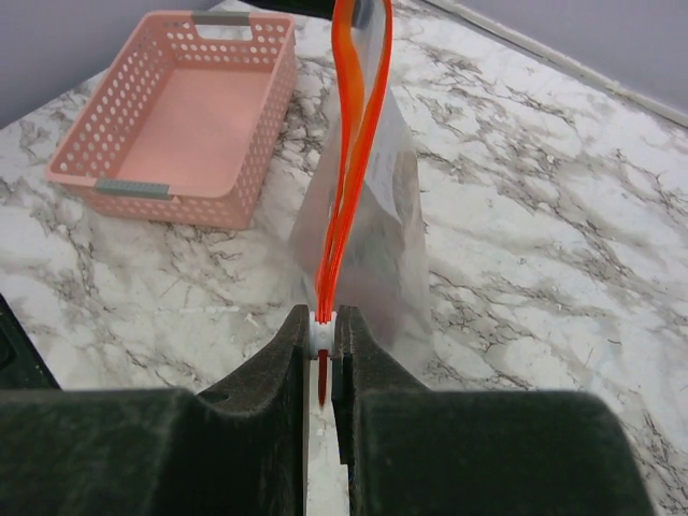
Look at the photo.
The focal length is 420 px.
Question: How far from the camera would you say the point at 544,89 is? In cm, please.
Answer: Roughly 56 centimeters.

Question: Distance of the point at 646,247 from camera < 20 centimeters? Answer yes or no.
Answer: no

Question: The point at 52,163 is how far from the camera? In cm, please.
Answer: It's 44 centimeters away.

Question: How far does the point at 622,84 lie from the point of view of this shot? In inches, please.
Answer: Estimated at 22 inches.

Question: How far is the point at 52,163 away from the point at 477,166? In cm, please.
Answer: Somewhere around 47 centimeters.

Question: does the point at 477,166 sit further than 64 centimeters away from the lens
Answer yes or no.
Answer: no

